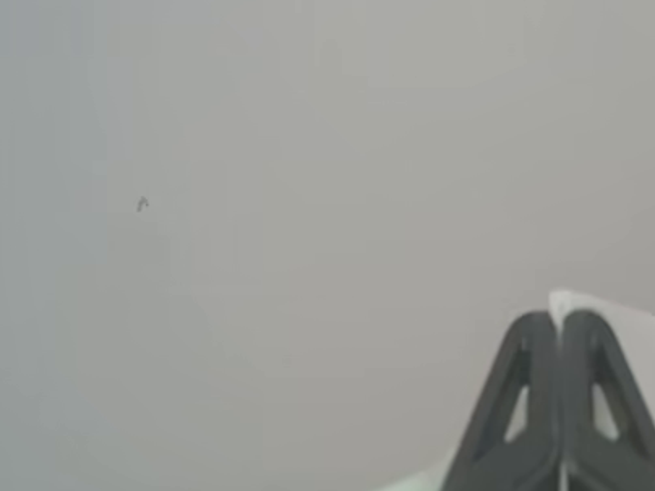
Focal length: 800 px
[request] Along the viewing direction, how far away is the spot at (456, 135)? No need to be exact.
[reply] 450 mm
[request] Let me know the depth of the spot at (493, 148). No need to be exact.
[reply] 452 mm
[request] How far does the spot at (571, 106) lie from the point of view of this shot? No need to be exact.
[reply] 438 mm
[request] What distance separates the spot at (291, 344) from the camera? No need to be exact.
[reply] 516 mm
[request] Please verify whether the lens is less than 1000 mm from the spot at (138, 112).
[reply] yes
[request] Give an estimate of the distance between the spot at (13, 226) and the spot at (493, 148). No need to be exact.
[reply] 257 mm
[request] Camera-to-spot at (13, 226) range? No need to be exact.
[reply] 482 mm
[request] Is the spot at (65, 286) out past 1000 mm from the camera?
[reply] no
